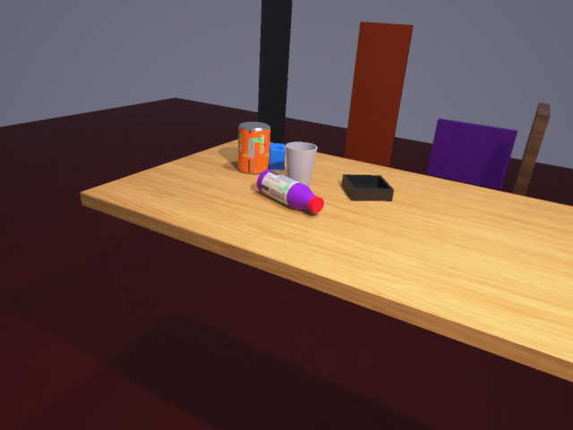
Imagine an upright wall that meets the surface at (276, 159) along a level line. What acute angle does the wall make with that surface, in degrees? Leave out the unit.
0
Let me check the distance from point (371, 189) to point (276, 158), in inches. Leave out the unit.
10.4
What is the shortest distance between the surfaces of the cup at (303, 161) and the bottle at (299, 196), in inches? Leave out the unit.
0.8
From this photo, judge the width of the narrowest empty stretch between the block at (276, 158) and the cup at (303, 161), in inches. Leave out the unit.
3.9
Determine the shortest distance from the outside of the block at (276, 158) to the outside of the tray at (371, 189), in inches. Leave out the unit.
6.2
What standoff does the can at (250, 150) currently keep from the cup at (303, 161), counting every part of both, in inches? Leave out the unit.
3.4
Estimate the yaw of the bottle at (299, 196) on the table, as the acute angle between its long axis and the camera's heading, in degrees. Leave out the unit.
43
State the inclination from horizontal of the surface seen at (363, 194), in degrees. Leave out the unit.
90
